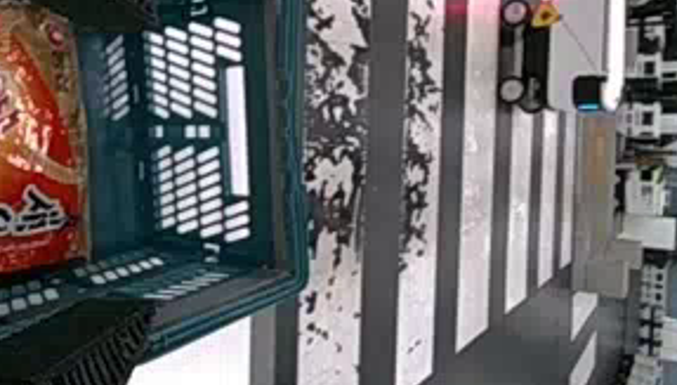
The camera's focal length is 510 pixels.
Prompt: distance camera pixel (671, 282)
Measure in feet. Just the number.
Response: 37.8

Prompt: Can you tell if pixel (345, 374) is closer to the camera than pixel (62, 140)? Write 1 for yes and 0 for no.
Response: 0

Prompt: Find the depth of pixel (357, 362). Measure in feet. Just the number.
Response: 7.0

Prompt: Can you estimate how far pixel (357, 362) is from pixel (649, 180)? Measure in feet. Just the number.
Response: 24.9

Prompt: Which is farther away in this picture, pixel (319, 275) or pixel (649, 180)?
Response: pixel (649, 180)

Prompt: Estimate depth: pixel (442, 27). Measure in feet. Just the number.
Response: 8.6

